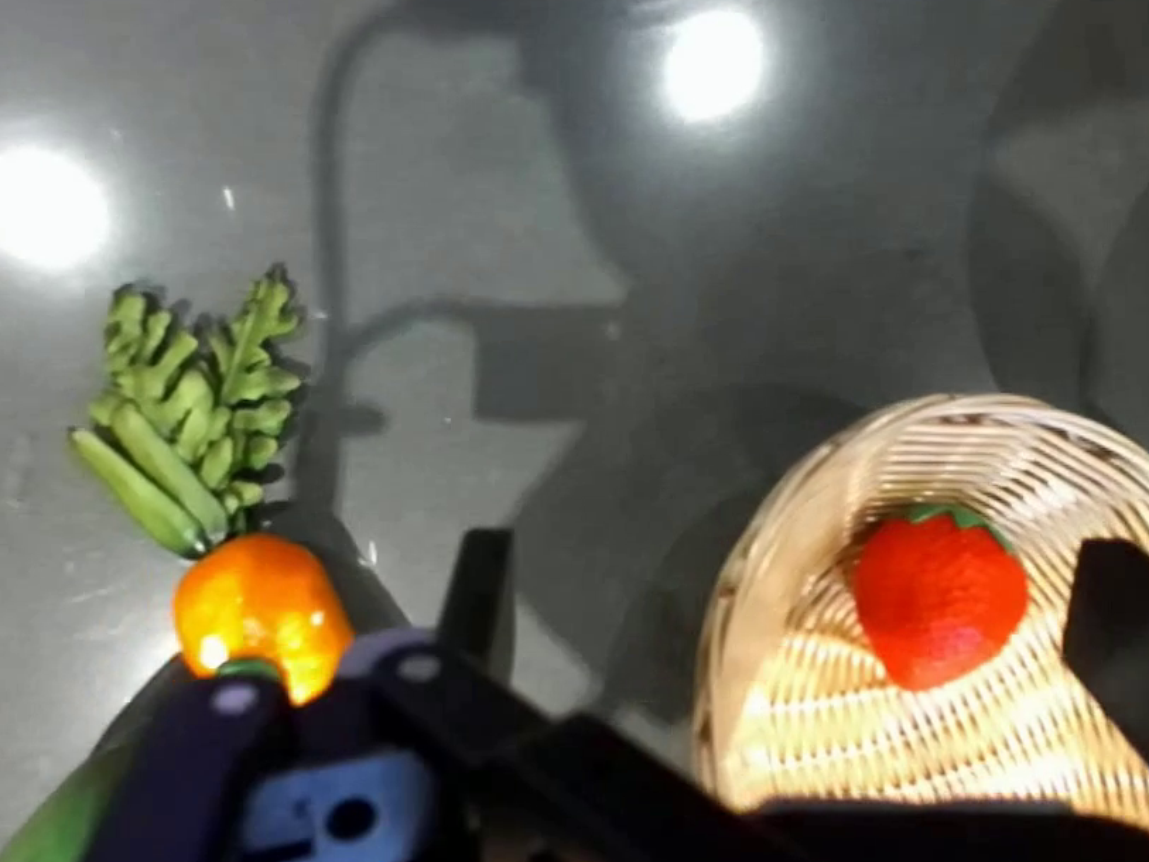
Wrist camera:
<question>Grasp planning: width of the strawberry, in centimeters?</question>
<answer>4.2 cm.</answer>
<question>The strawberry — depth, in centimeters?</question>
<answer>26.6 cm.</answer>
